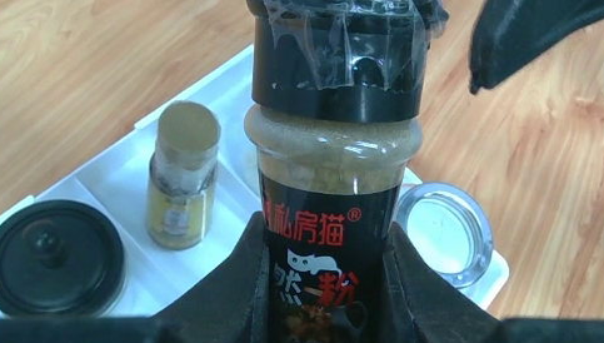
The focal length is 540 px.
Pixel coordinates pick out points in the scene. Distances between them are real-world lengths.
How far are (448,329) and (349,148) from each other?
0.134 ft

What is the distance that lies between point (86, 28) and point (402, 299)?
43.1cm

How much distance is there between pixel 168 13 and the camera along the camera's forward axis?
0.473 m

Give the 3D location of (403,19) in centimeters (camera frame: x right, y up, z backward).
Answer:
(1.9, 2.8, -9.7)

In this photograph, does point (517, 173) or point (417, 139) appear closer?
point (417, 139)

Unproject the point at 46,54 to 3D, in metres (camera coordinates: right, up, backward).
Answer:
(-0.198, 0.091, -0.431)

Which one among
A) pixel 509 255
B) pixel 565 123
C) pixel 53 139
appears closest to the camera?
pixel 53 139

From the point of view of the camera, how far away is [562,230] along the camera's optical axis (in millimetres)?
483

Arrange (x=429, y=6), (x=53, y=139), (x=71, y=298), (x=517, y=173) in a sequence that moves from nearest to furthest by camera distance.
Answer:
(x=429, y=6), (x=71, y=298), (x=53, y=139), (x=517, y=173)

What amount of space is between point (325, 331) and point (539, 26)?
73mm

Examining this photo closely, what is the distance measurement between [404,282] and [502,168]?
1.427ft

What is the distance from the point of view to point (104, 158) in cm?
37.9

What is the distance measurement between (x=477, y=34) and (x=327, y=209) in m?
0.043

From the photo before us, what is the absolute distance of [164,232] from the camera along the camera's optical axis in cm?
35.6

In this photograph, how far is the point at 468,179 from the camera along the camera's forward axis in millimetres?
480

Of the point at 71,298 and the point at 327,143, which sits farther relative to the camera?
the point at 71,298

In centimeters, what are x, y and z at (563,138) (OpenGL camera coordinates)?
(26.5, 3.4, -52.7)

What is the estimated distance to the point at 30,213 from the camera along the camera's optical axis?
274mm

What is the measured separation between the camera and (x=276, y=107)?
105 millimetres

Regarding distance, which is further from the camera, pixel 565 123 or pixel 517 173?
pixel 565 123

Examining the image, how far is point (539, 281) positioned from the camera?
456mm

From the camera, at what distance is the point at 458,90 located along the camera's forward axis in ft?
1.700

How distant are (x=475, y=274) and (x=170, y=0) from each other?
0.343 meters
